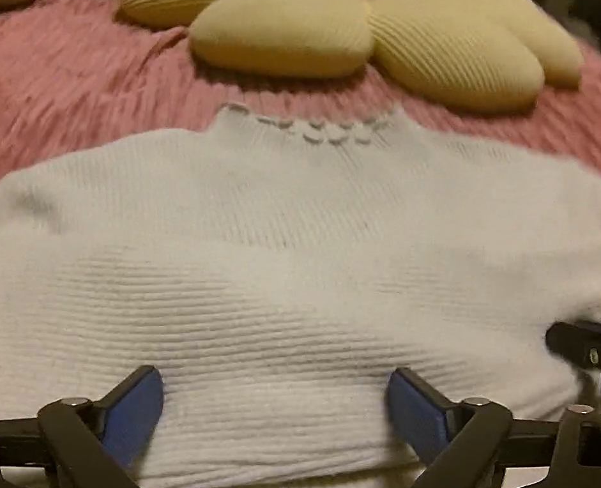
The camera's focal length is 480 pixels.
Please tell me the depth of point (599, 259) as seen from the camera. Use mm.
234

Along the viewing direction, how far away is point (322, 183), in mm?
250

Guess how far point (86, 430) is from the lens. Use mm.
82

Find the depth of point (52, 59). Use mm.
364

